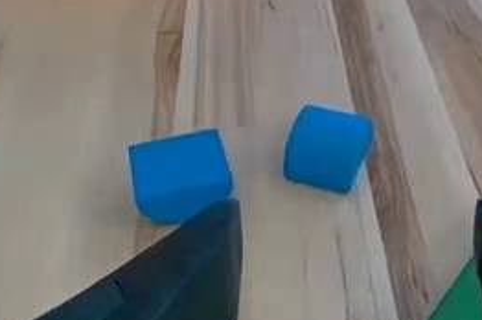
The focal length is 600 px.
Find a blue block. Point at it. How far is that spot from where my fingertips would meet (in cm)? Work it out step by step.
Where the fingertips would meet: pixel (367, 223), depth ≈ 10.9 cm
Blue block: pixel (181, 175), depth ≈ 23.6 cm
Forward = object depth - fingertip depth = 23.6 - 10.9 = 12.7 cm
Right of the fingertips ≈ -6.1 cm
Down from the fingertips ≈ 0.3 cm
Distance = √(forward² + right² + down²) = √(12.7² + (-6.1)² + 0.3²) = 14.1 cm
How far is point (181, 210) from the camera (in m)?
0.239
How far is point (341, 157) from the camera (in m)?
0.251
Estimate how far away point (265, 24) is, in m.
0.345
